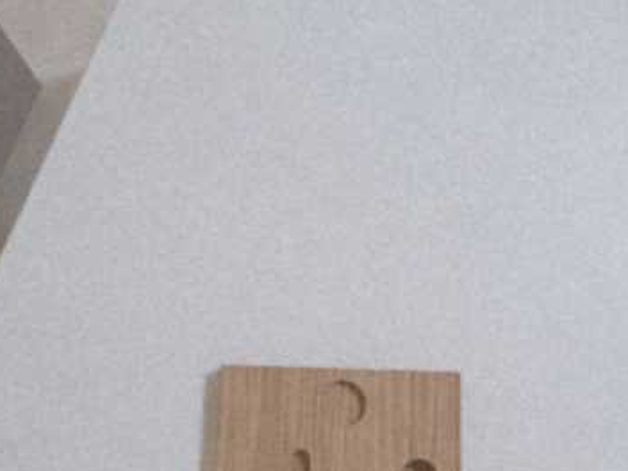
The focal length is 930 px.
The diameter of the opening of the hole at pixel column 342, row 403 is 0.024 metres.
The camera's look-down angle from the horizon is 75 deg.
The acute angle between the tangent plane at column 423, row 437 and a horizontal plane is 0 deg.
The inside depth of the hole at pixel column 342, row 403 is 0.004 metres.
